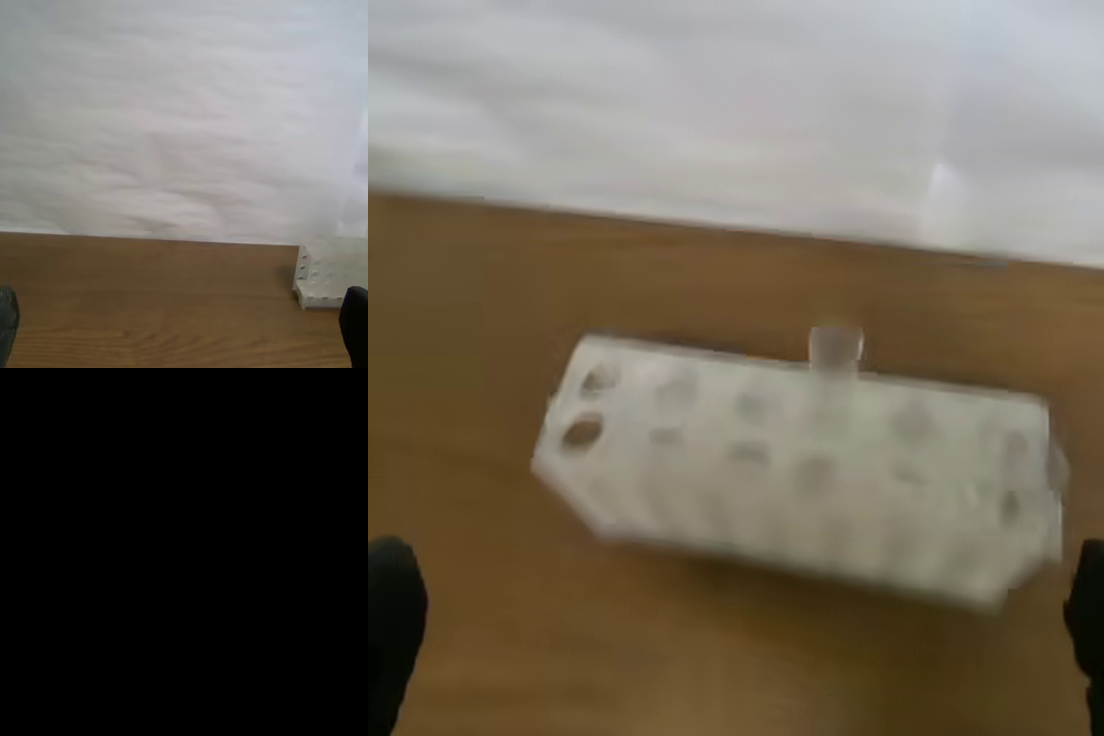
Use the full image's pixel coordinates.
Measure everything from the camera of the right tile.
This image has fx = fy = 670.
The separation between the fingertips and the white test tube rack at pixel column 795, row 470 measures 13.8 centimeters.
